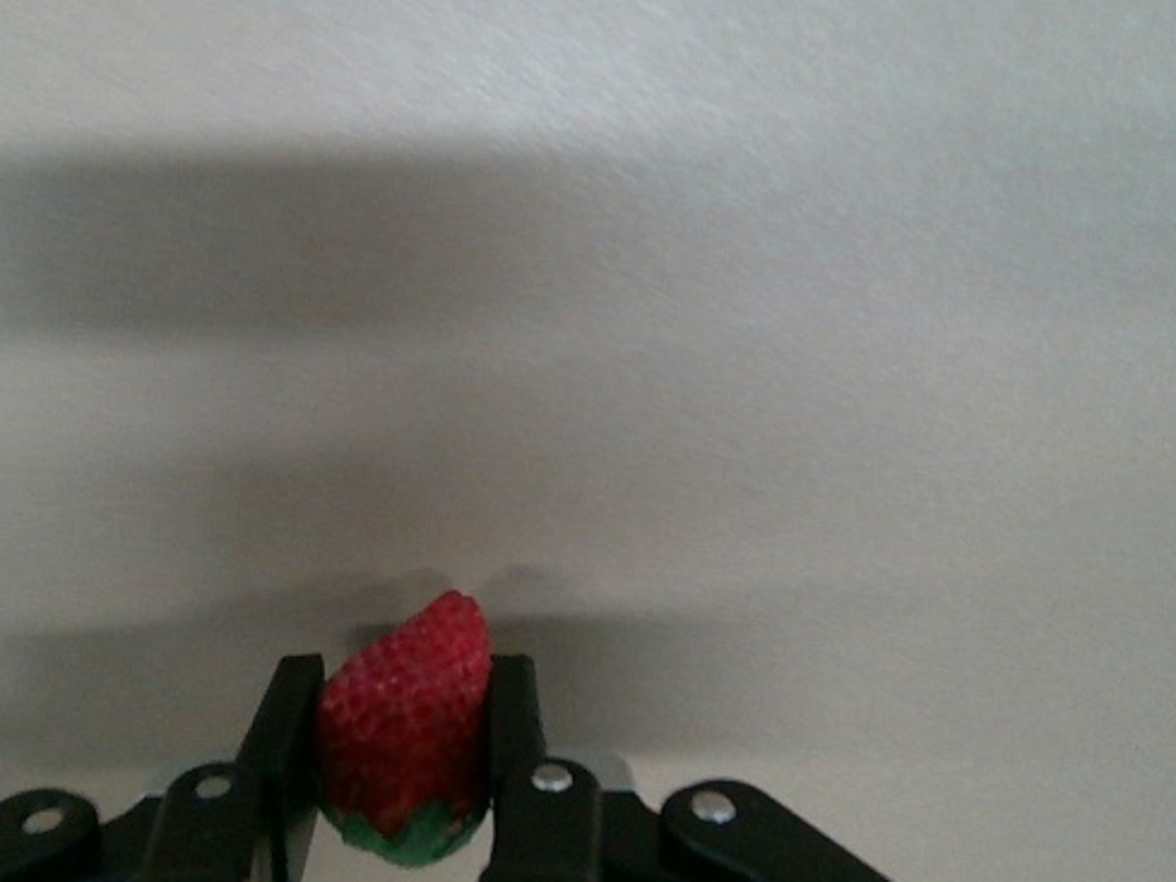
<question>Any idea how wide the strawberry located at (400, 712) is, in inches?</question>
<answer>1.0</answer>
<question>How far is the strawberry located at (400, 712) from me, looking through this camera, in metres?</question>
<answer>0.131</answer>
